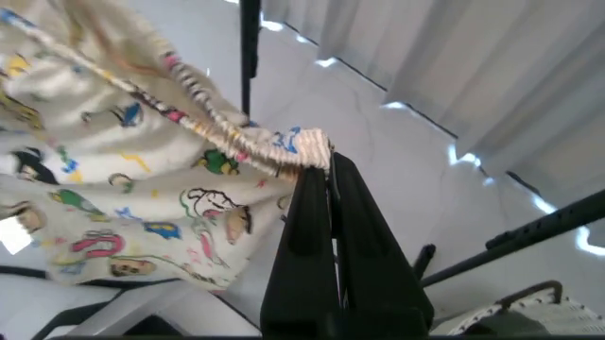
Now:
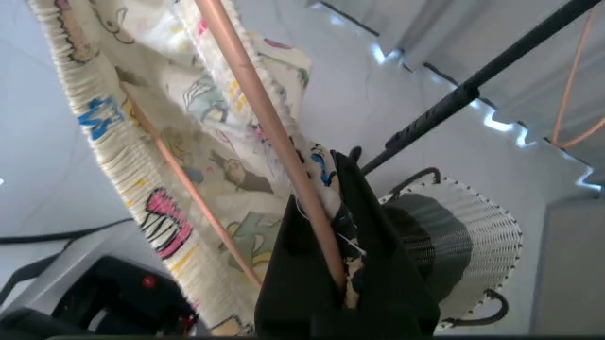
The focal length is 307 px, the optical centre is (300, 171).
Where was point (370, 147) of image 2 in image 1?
[444, 249]
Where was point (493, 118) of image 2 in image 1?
[588, 242]
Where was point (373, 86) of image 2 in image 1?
[449, 185]
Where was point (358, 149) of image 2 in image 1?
[432, 247]
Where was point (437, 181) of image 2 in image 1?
[555, 301]
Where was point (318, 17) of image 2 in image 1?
[397, 116]
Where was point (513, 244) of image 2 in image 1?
out of view
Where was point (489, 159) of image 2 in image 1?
[588, 288]
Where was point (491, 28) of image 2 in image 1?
[587, 143]
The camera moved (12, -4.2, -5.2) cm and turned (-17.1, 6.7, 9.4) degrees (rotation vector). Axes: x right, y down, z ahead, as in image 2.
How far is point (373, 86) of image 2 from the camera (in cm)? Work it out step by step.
In image 1: (449, 185)
Lens distortion: small
Corrected for the turn = (449, 185) rotated by (17.1, -6.7, -9.4) degrees = (405, 72)
Shift in x = 405 - 373 = 32 px
Pixels from centre = 405 - 300 = 105 px
Depth = (focal length * move right - pixels from centre * move ahead) / shift = (307 * 12 - 105 * (-5.2)) / 32 = (3684 - (-546)) / 32 = 4230 / 32 = 132.2 cm
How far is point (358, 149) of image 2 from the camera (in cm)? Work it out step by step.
In image 1: (432, 247)
Lens distortion: small
Corrected for the turn = (432, 247) rotated by (17.1, -6.7, -9.4) degrees = (392, 135)
Shift in x = 392 - 358 = 34 px
Pixels from centre = 392 - 300 = 92 px
Depth = (focal length * move right - pixels from centre * move ahead) / shift = (307 * 12 - 92 * (-5.2)) / 34 = (3684 - (-478.4)) / 34 = 4162.4 / 34 = 122.4 cm
